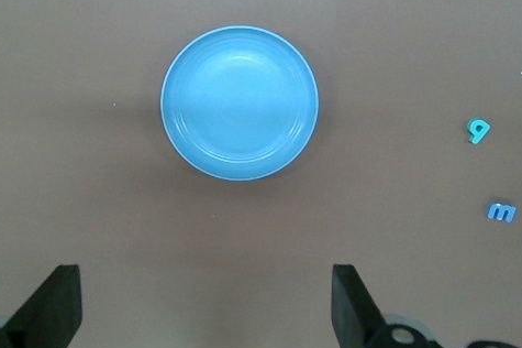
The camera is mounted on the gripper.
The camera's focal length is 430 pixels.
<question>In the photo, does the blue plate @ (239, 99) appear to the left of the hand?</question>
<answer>No</answer>
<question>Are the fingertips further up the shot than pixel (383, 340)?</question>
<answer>Yes</answer>
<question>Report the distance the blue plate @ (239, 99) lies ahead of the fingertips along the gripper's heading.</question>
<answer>39.4 cm</answer>
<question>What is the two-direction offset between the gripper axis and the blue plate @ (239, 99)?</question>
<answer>1.6 cm to the right, 4.5 cm up</answer>
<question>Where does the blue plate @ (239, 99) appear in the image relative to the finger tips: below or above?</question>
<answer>Above</answer>
